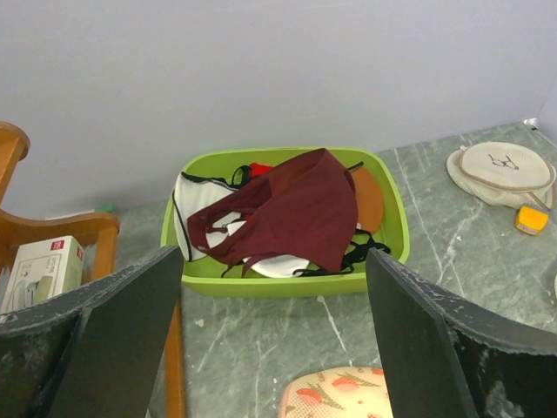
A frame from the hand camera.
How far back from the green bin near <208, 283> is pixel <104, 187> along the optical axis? Estimated 7.4 in.
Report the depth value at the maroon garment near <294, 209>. Maybe 22.0 in.
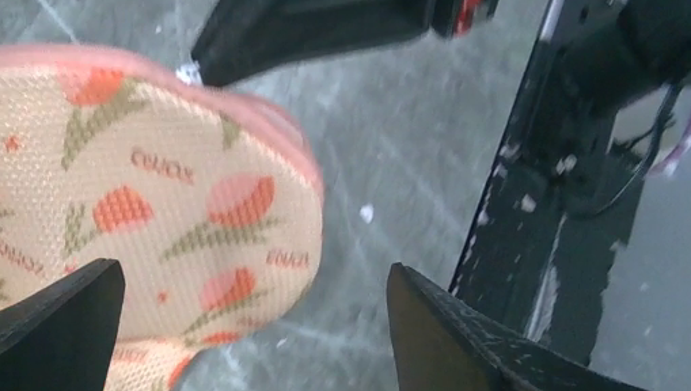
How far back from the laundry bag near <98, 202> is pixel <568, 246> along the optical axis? Estimated 9.5 in.
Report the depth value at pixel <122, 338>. Maybe 10.0 in.
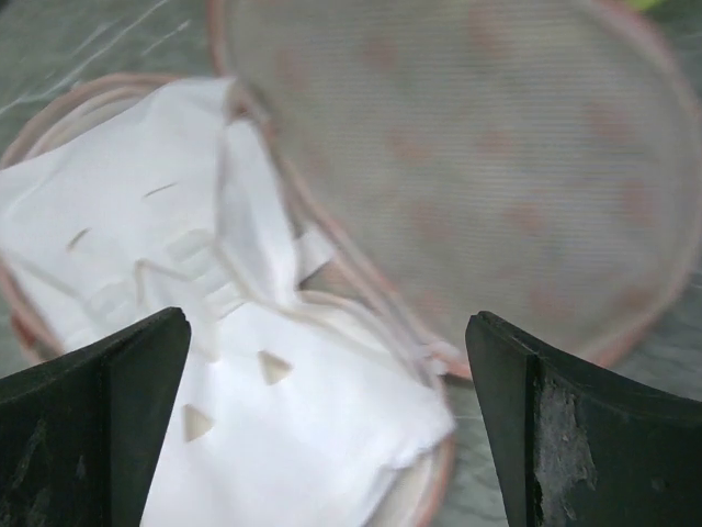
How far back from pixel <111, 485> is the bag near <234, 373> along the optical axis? Estimated 5.9 in.
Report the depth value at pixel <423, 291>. Maybe 11.5 in.
